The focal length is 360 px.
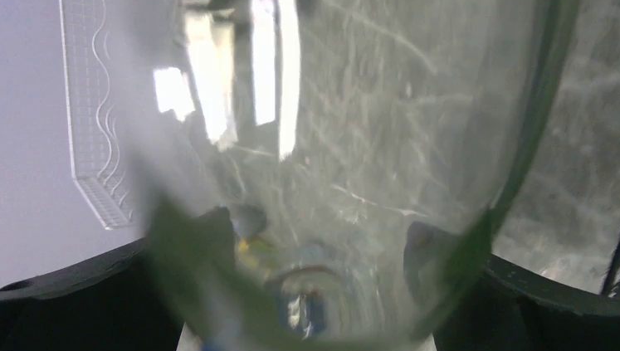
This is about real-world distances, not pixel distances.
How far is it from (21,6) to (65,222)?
0.352m

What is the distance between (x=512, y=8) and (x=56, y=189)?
712 millimetres

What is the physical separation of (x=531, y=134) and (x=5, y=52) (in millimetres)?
690

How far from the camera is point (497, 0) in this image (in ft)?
0.660

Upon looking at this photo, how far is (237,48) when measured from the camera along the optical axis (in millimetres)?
417

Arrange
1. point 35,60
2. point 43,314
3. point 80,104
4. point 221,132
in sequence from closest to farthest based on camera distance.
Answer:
point 43,314 → point 221,132 → point 80,104 → point 35,60

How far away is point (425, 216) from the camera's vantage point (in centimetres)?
26.2

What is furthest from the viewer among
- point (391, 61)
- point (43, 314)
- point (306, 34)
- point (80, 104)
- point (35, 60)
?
point (35, 60)

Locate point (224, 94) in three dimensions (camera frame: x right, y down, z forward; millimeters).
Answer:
(-105, -100, 445)

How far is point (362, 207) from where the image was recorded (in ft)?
1.023

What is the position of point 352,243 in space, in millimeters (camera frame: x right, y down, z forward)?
(39, 62, 326)

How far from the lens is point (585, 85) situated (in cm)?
17.2

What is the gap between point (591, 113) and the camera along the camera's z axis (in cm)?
17.1

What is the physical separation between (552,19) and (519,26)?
0.016 meters

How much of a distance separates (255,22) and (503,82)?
27.5 centimetres

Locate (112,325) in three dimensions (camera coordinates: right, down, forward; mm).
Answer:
(-45, 34, 82)

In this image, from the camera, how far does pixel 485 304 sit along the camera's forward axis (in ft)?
0.285

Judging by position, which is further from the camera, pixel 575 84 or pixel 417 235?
pixel 417 235

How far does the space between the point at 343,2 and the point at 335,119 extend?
9.6cm

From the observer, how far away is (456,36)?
222mm

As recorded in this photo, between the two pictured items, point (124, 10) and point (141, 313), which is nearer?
point (141, 313)

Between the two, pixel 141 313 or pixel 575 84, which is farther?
pixel 575 84

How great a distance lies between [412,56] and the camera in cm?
24.8
